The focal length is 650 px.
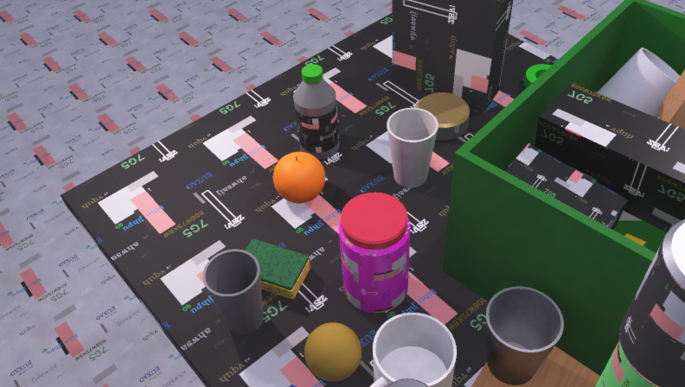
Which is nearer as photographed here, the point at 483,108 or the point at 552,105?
the point at 552,105

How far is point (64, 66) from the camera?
2.450 meters

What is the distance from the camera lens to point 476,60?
100.9 centimetres

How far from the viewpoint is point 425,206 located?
0.945m

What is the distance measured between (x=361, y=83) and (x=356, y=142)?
0.498 ft

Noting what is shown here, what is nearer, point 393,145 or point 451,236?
point 451,236

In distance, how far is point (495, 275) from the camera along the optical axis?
2.585 ft

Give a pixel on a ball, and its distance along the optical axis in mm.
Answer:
(333, 352), 727 mm

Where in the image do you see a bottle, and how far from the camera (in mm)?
[316,114], 952 mm

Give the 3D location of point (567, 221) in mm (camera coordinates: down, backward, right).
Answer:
(28, -644, 222)

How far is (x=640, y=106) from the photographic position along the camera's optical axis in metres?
0.830

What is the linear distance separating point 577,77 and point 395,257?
354 mm

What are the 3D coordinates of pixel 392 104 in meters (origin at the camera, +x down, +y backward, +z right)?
(-0.151, -1.101, 0.084)

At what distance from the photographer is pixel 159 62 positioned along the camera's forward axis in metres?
2.433

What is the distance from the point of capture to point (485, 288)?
0.818 metres

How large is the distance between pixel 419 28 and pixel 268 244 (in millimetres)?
426

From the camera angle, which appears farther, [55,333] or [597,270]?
[55,333]

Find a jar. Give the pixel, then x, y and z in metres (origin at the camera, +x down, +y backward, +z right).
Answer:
[374,251], at (0.066, -0.733, 0.037)

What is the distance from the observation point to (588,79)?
90.2 cm

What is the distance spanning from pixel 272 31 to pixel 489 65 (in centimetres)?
166.7

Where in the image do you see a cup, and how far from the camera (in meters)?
[522, 329], 0.767 meters
